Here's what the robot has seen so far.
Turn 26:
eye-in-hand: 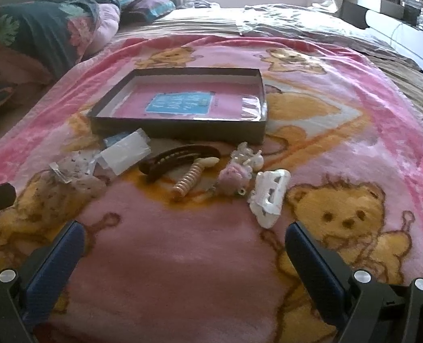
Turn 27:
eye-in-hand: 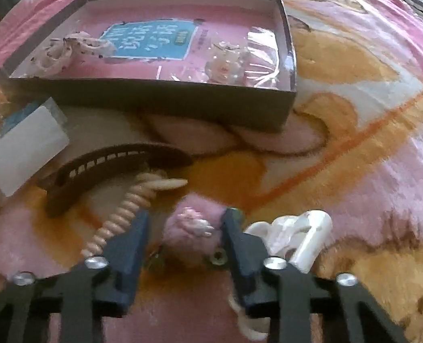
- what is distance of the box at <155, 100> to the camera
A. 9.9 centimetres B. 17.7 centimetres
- B
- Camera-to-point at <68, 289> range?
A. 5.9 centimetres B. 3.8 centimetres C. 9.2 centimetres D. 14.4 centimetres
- A
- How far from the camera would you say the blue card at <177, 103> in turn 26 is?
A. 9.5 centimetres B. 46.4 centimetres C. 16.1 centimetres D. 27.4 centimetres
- B
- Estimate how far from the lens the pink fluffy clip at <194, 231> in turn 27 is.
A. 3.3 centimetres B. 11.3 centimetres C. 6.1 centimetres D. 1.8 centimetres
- B
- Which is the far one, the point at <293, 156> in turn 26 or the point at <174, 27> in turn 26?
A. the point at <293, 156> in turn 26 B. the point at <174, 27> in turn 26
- B
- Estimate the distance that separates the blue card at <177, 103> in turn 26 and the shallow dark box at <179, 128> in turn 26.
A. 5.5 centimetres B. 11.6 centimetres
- B
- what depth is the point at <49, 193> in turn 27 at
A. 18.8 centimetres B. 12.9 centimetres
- B
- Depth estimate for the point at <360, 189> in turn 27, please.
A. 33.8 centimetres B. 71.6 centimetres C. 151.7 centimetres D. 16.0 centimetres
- D
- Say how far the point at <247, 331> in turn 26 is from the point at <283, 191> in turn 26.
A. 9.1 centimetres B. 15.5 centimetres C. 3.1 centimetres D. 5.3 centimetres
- B
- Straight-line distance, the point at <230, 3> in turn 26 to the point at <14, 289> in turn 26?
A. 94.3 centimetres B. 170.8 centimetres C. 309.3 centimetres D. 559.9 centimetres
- C
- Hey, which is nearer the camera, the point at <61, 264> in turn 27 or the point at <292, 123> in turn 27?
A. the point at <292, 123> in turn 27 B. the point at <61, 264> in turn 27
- B
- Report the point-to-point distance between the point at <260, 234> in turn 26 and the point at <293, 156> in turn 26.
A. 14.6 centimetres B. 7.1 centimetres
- A
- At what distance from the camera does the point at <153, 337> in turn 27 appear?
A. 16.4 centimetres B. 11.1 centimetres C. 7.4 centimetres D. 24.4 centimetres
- B
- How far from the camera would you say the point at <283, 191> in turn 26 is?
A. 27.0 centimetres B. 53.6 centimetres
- A
